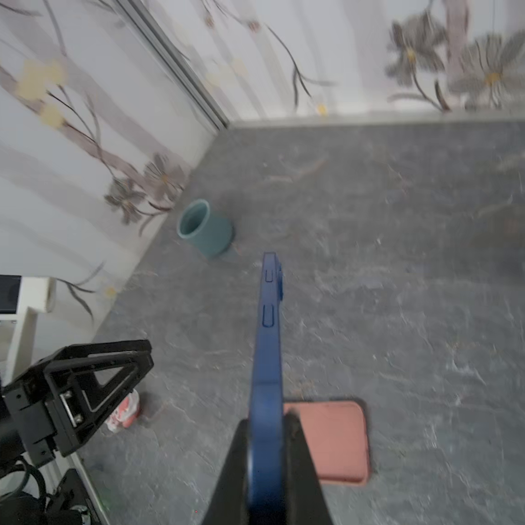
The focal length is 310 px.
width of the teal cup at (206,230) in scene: 65 mm.
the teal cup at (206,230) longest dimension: 105 mm.
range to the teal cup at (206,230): 532 mm.
